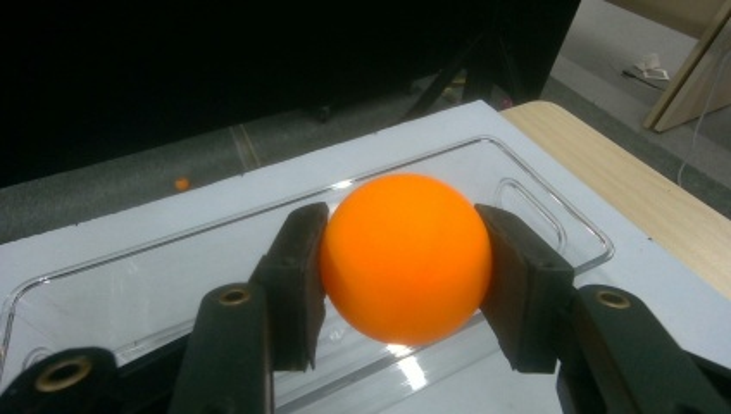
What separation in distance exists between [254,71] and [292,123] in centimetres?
30.1

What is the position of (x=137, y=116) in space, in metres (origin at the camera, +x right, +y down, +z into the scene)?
(-0.674, -0.267, 1.103)

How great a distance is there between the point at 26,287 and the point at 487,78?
1.404 m

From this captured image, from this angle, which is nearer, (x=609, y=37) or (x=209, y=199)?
(x=209, y=199)

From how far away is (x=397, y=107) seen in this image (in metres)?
1.510

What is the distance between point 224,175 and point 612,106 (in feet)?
5.147

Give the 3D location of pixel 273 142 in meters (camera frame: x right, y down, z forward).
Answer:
(-0.329, -0.232, 1.349)

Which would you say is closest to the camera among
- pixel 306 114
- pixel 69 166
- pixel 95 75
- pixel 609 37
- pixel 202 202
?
pixel 202 202

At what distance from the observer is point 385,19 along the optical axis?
1.178 meters

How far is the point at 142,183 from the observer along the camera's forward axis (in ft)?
3.947

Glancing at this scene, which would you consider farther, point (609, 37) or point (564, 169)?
point (609, 37)

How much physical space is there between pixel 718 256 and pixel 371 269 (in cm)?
34.0

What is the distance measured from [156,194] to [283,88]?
1.726 feet

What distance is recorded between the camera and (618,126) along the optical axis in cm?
146.8

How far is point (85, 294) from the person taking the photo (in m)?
0.181

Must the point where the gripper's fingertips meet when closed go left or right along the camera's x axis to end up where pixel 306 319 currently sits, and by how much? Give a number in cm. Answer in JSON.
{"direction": "left", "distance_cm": 2.0}

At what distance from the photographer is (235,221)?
0.626 ft

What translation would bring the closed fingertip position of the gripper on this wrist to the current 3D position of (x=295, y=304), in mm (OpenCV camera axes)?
(-22, 12, -43)

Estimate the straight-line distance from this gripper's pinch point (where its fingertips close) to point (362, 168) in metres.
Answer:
0.215

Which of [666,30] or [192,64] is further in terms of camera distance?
[666,30]

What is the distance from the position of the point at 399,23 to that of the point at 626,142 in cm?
96.6

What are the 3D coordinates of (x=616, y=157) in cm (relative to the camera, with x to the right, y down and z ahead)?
(24.4, -4.7, 36.0)

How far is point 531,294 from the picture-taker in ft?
0.226

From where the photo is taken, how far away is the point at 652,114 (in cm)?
141.2

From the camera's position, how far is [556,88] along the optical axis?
5.444ft

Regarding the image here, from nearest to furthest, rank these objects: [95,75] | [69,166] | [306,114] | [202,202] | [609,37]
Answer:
1. [202,202]
2. [95,75]
3. [69,166]
4. [306,114]
5. [609,37]

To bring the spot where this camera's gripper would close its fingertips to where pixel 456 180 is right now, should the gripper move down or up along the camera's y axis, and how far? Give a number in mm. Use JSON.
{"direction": "up", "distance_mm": 24}
